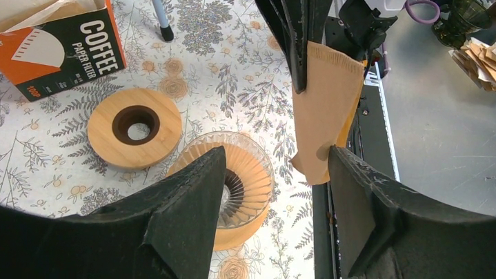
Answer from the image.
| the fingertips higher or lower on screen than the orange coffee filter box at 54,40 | Lower. |
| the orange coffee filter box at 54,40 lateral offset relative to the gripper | 273 millimeters left. |
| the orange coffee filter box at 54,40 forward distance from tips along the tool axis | 215 millimeters. |
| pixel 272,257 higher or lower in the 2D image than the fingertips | Lower. |
